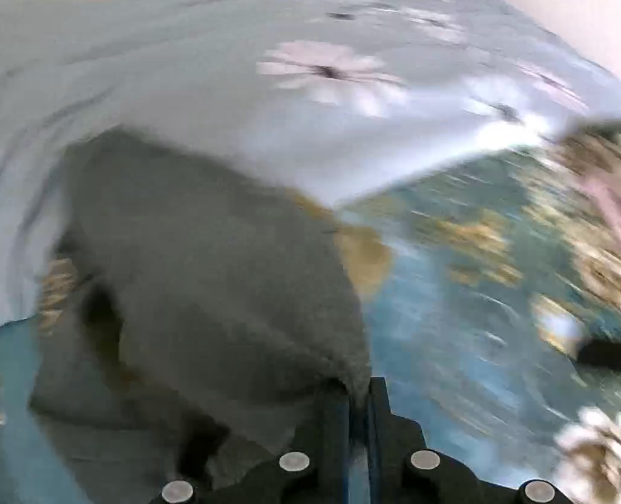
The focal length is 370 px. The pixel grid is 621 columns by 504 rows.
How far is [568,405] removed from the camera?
0.317 m

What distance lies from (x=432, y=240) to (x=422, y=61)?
370 millimetres

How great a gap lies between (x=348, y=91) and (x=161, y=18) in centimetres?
50.7

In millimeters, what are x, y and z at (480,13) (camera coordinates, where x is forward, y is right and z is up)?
(843, 466, 721)

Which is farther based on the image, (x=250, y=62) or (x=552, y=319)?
(x=250, y=62)

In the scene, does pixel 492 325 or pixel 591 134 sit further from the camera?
pixel 591 134

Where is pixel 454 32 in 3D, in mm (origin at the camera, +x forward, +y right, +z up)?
(705, 311, 521)

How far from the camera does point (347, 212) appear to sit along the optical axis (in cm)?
44.7

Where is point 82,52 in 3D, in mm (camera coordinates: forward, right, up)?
(544, -450, 398)

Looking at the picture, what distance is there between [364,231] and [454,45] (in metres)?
0.532

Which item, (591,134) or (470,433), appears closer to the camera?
(470,433)

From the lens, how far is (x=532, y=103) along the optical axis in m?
0.556

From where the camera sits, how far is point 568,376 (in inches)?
13.26

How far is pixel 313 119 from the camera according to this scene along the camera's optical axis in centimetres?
47.0

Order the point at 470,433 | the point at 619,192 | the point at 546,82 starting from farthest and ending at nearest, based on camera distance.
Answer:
the point at 546,82
the point at 619,192
the point at 470,433

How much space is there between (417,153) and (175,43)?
0.484m

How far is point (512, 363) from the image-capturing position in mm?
348

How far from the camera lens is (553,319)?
379 millimetres

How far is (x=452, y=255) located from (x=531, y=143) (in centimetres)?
32.4

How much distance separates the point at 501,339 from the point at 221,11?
831 mm

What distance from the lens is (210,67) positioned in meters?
0.532

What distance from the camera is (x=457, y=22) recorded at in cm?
75.6

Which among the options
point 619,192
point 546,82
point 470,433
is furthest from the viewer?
point 546,82
